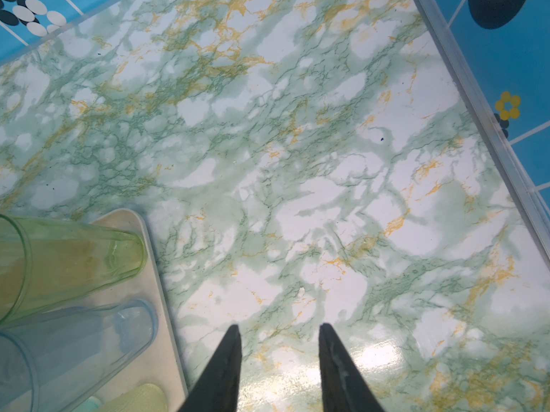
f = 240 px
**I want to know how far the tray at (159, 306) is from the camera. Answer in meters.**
0.301 meters

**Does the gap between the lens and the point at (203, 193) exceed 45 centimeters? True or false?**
False

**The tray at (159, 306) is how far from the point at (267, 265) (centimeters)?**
14.7 centimeters

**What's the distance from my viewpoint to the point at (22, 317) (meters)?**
0.186 meters

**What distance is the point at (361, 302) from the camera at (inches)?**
10.4 inches

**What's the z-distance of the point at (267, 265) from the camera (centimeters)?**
28.5 centimeters

